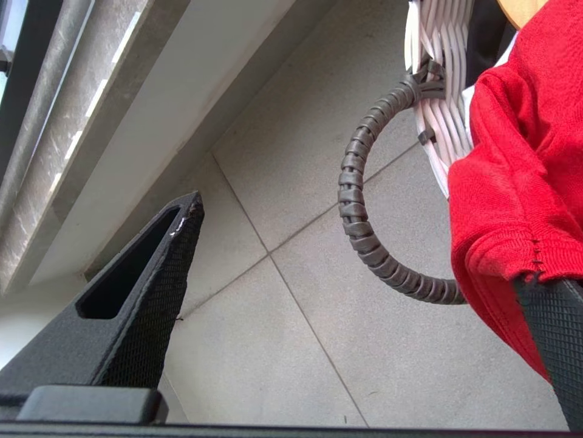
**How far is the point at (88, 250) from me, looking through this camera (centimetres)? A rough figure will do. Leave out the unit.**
95

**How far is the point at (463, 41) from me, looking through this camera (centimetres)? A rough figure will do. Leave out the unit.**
22

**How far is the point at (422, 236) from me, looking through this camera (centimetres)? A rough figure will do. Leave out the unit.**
57

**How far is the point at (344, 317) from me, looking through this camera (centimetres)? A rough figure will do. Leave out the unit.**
69

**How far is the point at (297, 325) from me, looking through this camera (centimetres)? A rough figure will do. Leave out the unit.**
77

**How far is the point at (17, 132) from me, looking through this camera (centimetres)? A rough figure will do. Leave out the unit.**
60

